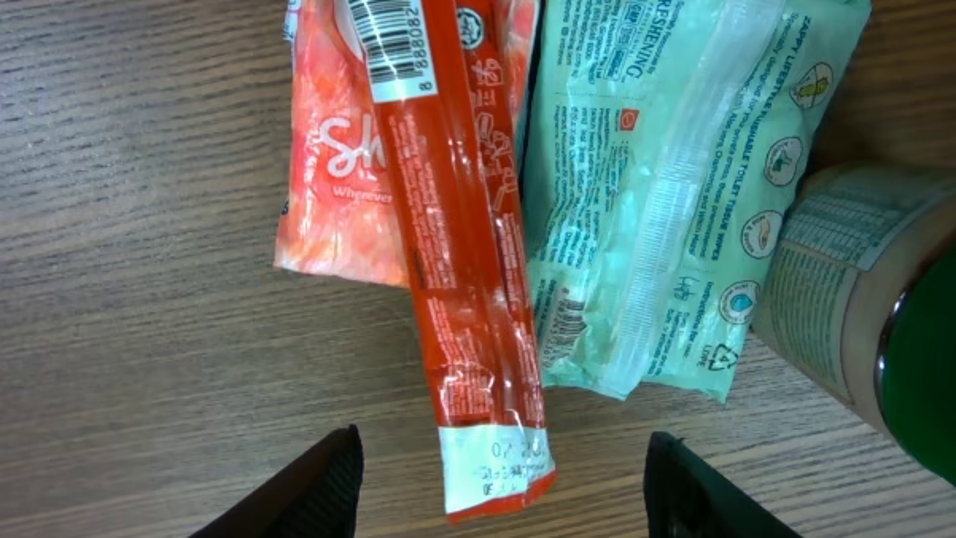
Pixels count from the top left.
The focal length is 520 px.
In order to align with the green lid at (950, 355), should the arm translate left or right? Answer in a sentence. Measured against the claw, the green lid at (950, 355) lies right.
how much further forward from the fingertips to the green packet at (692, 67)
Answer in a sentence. Looking down the gripper's axis, the fingertips are behind the green packet at (692, 67) by 5.6 centimeters.
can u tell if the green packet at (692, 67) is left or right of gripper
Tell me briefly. The green packet at (692, 67) lies to the gripper's right.
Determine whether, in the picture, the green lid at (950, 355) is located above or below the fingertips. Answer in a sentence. In the picture, the green lid at (950, 355) is above the fingertips.
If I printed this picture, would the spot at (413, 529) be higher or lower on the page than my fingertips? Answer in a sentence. In the picture, the spot at (413, 529) appears lower than the fingertips.
